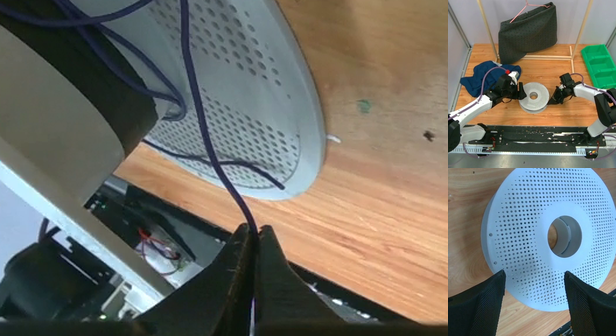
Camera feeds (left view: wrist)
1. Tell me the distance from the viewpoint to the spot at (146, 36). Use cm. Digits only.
16.8
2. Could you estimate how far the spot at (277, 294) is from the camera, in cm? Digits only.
8.7
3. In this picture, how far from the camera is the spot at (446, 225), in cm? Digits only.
14.7
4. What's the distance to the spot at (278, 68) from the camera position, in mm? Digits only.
135
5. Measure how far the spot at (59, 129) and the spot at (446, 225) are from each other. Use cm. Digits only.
11.9
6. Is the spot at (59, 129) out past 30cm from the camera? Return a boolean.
False
